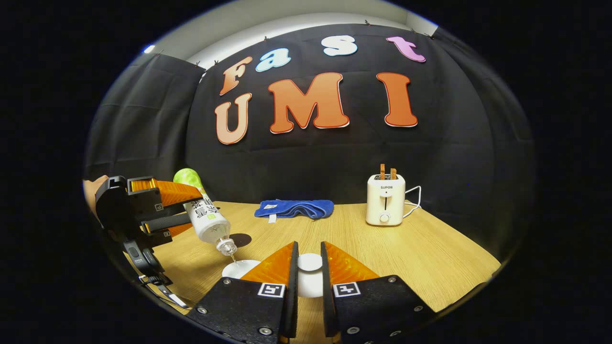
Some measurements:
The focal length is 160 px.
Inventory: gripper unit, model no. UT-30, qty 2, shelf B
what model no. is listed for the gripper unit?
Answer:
UT-30
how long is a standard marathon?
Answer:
A marathon is about 42.2 km long.
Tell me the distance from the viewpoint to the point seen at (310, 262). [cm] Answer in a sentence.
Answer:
The camera's distance to the point seen at (310, 262) comes out to 11.2 centimeters.
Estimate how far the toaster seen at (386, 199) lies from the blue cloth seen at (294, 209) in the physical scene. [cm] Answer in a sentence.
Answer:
From the blue cloth seen at (294, 209) to the toaster seen at (386, 199) it is 33.8 centimeters.
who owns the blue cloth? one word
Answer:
Unknown
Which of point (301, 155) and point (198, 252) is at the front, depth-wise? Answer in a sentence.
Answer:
In the depth comparison of point (301, 155) and point (198, 252), the closer one is point (198, 252).
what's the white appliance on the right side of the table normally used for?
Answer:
toasting bread
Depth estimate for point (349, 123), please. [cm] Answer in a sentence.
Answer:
The depth of point (349, 123) is 54.7 centimeters.
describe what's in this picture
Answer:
A fisheye view over a wooden table with a toaster, a blue cloth and a bottle held by a gripper on the left, with black curtains behind carrying the letters "Fast UMI".
